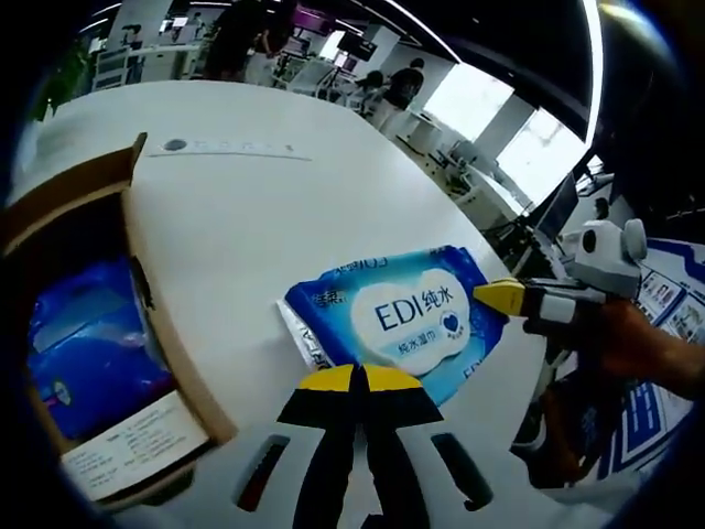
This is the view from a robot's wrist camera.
> farther from camera: the white table @ [242, 220] than the wipes pack @ [402, 317]? Answer yes or no.
yes
> What's the depth to the spot at [553, 177]?
294.3 cm
> Camera distance of the spot at [286, 179]?
31.8 cm
